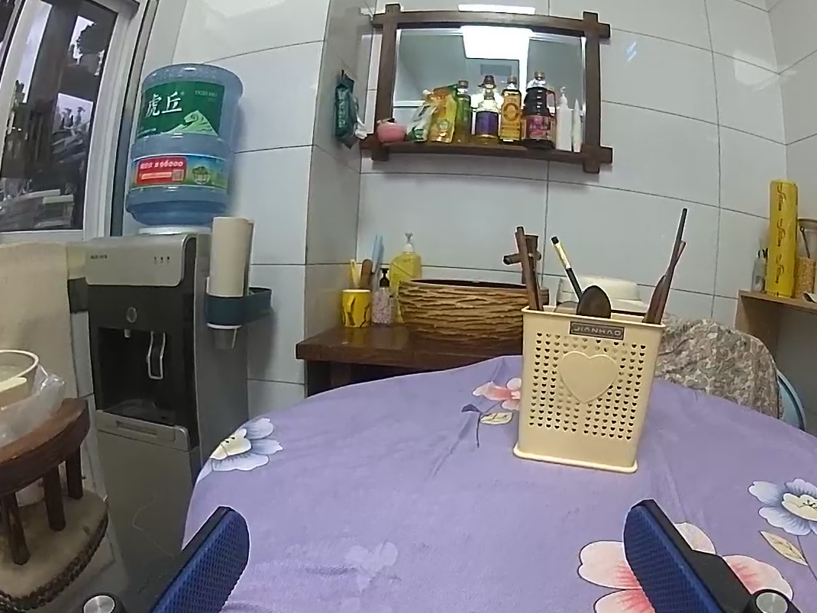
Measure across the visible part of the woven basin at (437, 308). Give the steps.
True size ≈ 13.4 cm
Edge pixels: (459, 340), (463, 281)
Apparent size = sqrt((463 - 459)^2 + (340 - 281)^2) = 59 px
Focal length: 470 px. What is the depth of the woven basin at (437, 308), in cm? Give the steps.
Depth = focal length * true size / apparent size = 470 * 13.4 / 59 = 106.7 cm
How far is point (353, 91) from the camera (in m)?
1.105
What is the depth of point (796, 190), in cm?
102.5
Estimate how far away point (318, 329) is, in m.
1.196
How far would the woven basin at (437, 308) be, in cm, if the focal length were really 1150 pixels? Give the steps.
Depth = focal length * true size / apparent size = 1150 * 13.4 / 59 = 261.2 cm
